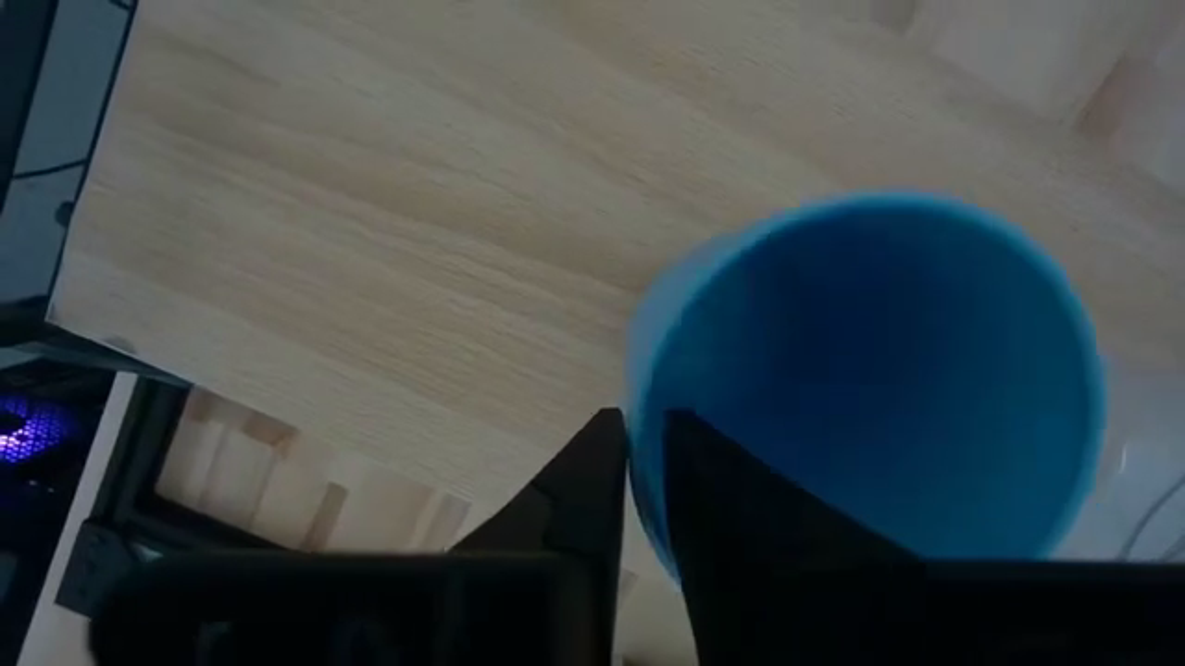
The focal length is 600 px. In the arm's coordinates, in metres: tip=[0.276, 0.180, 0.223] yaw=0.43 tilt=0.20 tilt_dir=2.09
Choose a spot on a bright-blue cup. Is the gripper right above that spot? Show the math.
Bright-blue cup: at (865, 333)
Spot straight below the gripper: (634, 358)
Gap right in the image ≈ 0.056 m
Gap up in the image ≈ 0.013 m
Image right, in the arm's axes = (cos(yaw), sin(yaw)) = (cos(0.43), sin(0.43)) = (0.909, 0.417)
Image up, in the arm's axes = (-sin(yaw), cos(yaw)) = (-0.417, 0.909)
Move = gap right × image right + gap up × image up = 0.056 × (0.909, 0.417) + 0.013 × (-0.417, 0.909) = (0.045, 0.035) m
Target = tip + move = (0.276, 0.180) + (0.045, 0.035) = (0.321, 0.215) m
Length of the move = √(0.045² + 0.035²) = 0.057 m
Lined up (within 0.02 m)? 0.057 ≥ 0.02, so no
